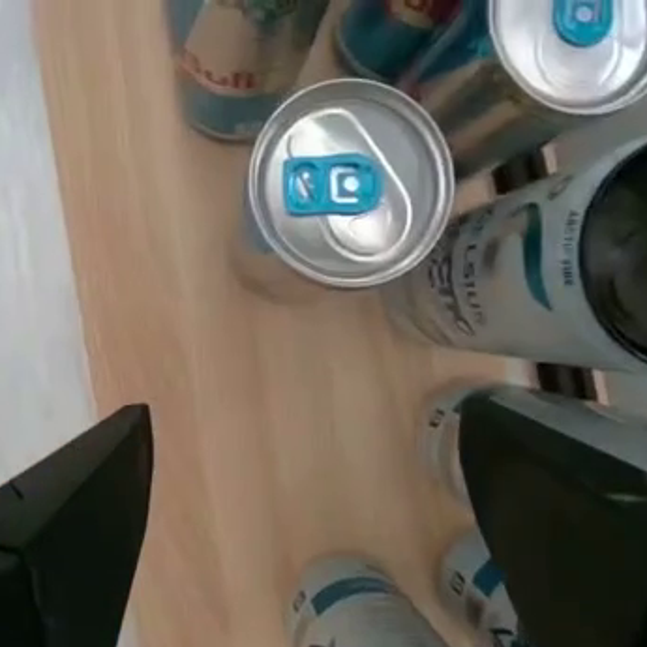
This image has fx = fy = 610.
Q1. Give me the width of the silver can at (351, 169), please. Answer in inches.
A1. 2.1

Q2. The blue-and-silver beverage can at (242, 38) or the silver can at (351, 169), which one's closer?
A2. silver can

